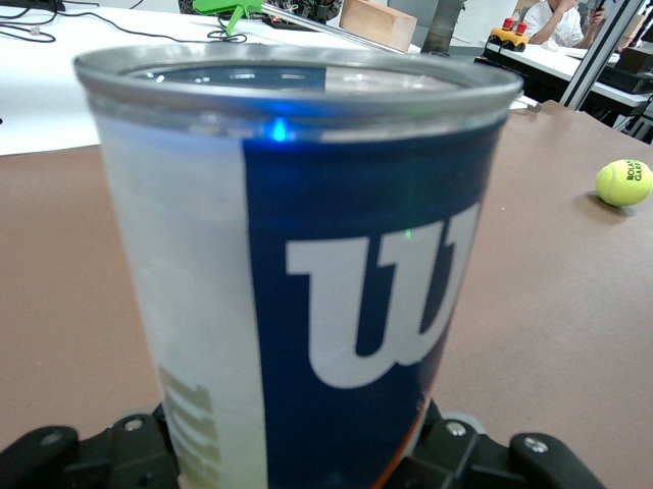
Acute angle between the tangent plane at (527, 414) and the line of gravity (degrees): 90
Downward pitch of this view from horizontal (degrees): 38
